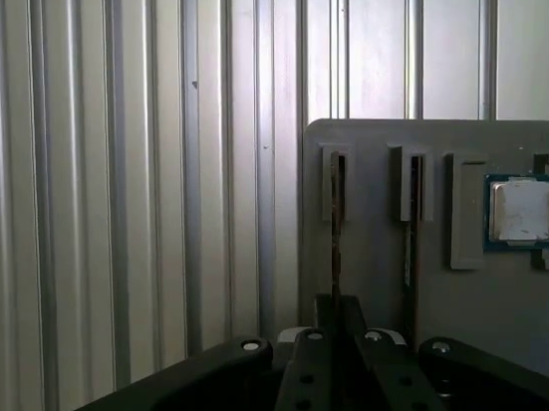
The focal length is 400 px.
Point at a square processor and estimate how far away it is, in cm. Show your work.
Location: (520, 218)
Endpoints: (520, 249), (521, 176)
Span in pixels = sqrt((521 - 520)**2 + (249 - 176)**2) = 73 px
Actual span ~ 3.6 cm
Depth = focal length * actual span / span in pixels = 400 * 3.6 / 73 = 19.7 cm
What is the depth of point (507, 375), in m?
0.088
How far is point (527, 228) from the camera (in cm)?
19.1
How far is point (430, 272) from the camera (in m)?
0.203
